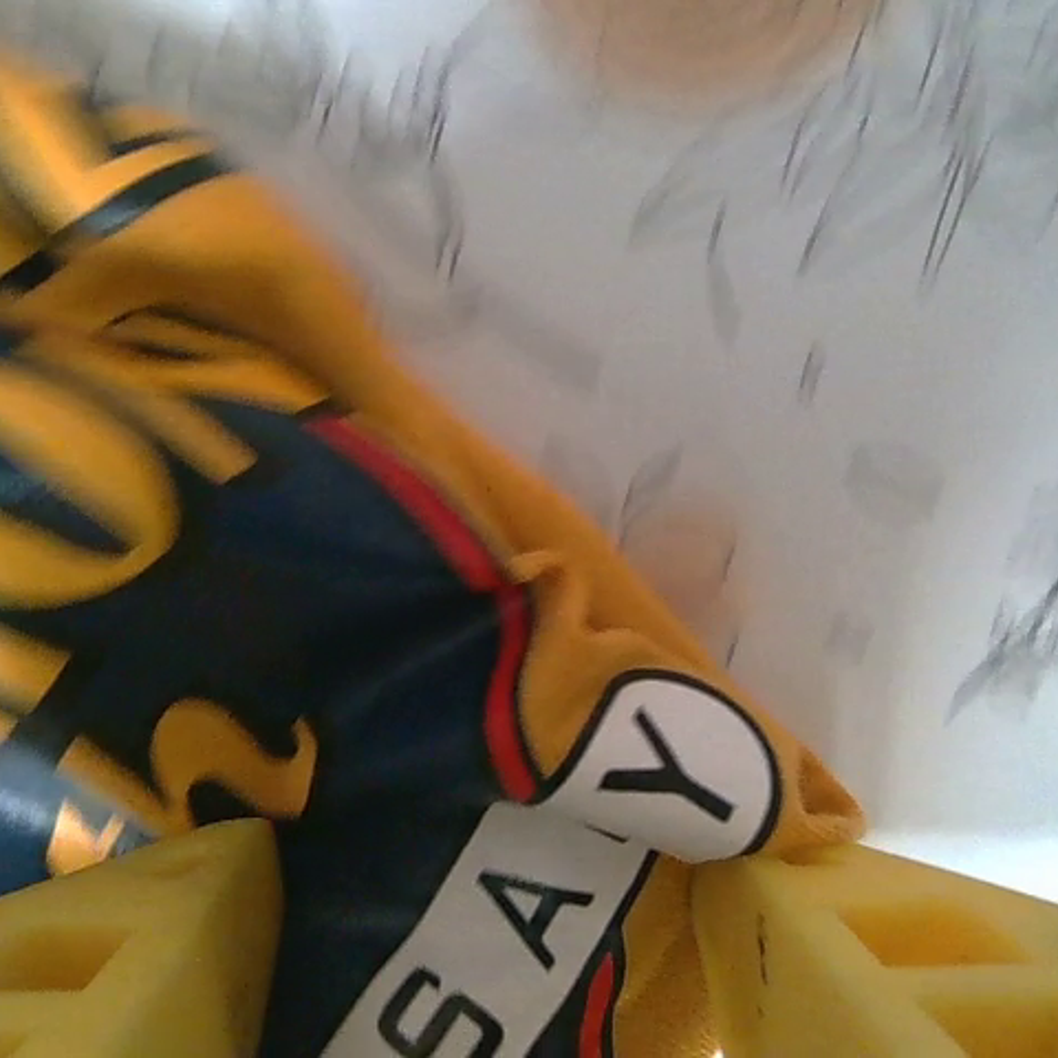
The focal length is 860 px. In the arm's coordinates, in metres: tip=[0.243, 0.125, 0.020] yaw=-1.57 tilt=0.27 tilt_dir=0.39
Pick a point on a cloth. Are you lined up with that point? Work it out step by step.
Cloth: pixel (139, 563)
Spot straight below the gripper: (486, 856)
Error right in the image ≈ -0.029 m
Error up in the image ≈ 0.036 m
Image right, in the arm's axes = (cos(yaw), sin(yaw)) = (cos(-1.57), sin(-1.57)) = (0.001, -1.000)
Image up, in the arm's axes = (-sin(yaw), cos(yaw)) = (1.000, 0.001)
Move = error right * image right + error up * image up = -0.029 * (0.001, -1.000) + 0.036 * (1.000, 0.001) = (0.036, 0.029) m
Goal = tip + move = (0.243, 0.125) + (0.036, 0.029) = (0.279, 0.154) m
Distance to move = sqrt(0.036^2 + 0.029^2) = 0.046 m
Lined up (within 0.02 m)? 0.046 >= 0.02, so no
